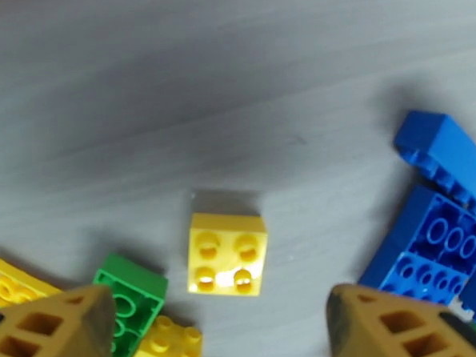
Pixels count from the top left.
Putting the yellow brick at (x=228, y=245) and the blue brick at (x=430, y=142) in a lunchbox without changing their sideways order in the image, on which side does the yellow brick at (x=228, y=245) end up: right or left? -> Left.
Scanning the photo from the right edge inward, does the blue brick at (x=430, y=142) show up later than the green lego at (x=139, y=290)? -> No.
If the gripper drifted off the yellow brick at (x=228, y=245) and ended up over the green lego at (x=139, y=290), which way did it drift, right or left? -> Left.
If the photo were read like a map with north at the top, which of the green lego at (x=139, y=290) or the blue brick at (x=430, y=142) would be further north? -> The blue brick.
